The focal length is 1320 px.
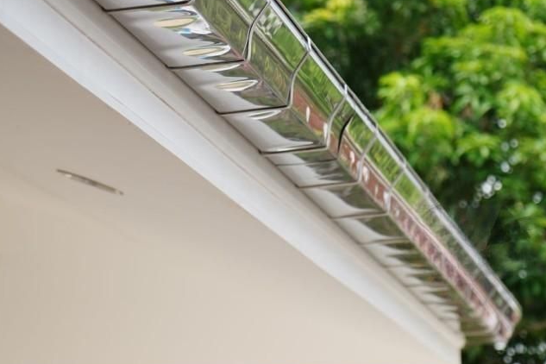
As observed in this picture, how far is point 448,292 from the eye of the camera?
13.0ft

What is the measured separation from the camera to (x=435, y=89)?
24.4ft

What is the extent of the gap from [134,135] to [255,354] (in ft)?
9.41

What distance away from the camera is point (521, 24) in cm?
735

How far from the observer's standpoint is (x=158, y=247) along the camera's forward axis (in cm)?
328

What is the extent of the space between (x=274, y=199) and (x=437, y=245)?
990 mm

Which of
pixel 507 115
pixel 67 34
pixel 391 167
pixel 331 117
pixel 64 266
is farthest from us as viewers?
pixel 507 115

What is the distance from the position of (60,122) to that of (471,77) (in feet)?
17.6

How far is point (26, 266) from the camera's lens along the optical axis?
3.47 m

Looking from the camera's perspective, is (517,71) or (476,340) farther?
(517,71)

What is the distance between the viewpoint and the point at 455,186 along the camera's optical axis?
7.51 meters

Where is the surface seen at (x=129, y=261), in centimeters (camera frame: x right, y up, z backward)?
(-38, -21, -352)

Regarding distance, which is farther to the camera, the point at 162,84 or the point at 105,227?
the point at 105,227

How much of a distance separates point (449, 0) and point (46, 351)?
406 cm

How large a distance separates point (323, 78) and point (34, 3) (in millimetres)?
846

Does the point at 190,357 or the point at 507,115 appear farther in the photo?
the point at 507,115

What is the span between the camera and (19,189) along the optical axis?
2878mm

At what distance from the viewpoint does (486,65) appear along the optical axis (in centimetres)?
718

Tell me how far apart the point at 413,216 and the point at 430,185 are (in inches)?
162

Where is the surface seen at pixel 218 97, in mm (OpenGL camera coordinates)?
(-87, 136, -2120)

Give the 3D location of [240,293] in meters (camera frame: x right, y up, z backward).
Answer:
(-0.09, -0.32, -3.79)

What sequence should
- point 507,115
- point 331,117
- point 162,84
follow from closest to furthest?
point 162,84, point 331,117, point 507,115

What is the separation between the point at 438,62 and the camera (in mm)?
7659
